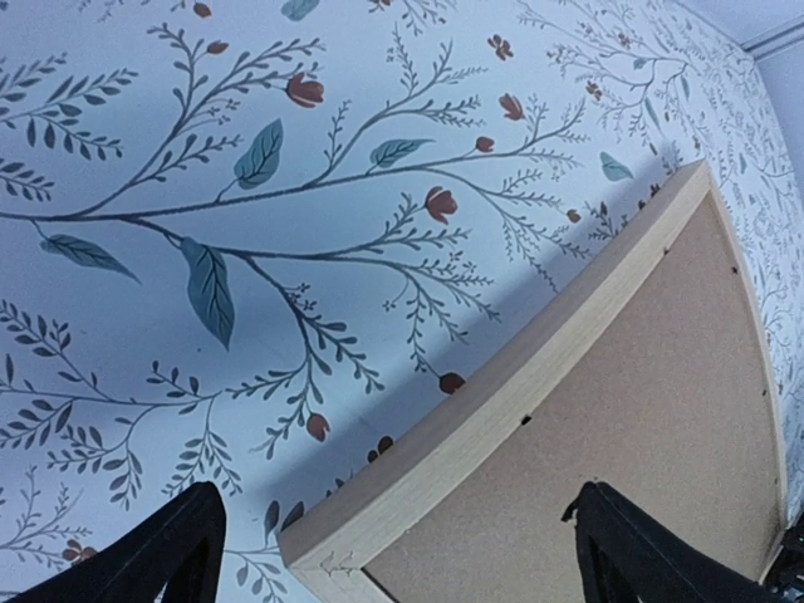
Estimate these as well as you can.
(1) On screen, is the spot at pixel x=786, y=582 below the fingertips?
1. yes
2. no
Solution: 1
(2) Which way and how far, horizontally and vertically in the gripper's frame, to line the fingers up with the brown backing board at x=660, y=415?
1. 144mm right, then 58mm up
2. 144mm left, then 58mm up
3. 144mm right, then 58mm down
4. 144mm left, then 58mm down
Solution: 3
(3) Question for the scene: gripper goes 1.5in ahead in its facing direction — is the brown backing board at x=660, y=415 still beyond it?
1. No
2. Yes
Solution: 2
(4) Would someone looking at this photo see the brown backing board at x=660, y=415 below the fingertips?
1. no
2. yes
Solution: 1
